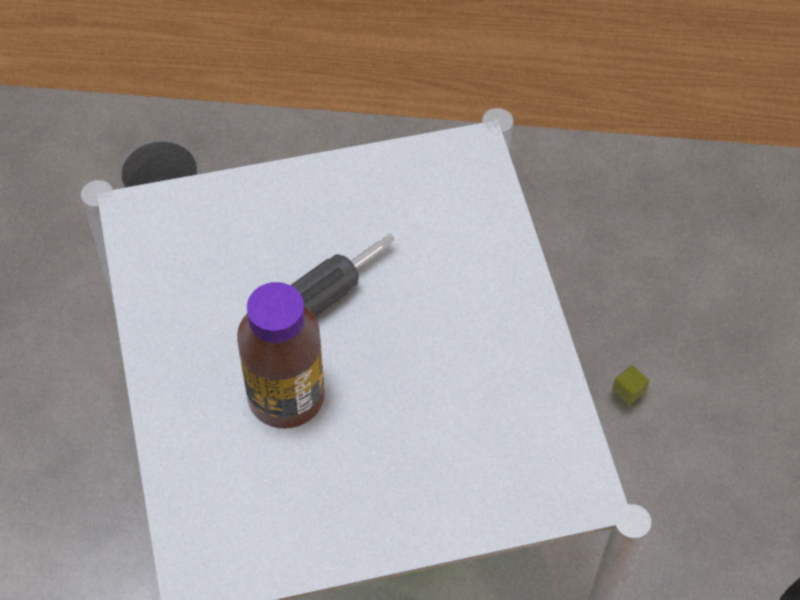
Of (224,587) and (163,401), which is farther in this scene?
(163,401)

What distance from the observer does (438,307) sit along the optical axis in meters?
0.901

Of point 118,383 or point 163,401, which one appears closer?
point 163,401

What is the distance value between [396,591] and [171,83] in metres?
1.510

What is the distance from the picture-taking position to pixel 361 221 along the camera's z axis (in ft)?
3.063

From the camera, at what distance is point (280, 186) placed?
3.107 feet

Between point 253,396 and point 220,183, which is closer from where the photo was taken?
point 253,396

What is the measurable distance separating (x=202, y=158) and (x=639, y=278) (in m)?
0.393

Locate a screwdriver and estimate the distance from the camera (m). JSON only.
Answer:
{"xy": [334, 277], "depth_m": 0.884}

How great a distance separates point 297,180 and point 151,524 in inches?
9.70

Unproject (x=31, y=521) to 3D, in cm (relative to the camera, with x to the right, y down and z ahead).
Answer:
(-27.9, 16.8, 112.7)

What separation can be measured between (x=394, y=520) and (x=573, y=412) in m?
0.124

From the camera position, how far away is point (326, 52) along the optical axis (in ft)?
8.137

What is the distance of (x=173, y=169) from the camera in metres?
1.208

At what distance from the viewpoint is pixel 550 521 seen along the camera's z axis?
830 millimetres

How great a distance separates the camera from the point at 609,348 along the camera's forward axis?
3.969 feet

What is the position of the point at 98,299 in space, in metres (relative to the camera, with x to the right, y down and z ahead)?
(-0.249, 0.000, 1.230)

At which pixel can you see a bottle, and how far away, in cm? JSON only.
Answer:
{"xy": [281, 357], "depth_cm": 79.4}

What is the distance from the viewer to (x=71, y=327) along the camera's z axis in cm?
121.6
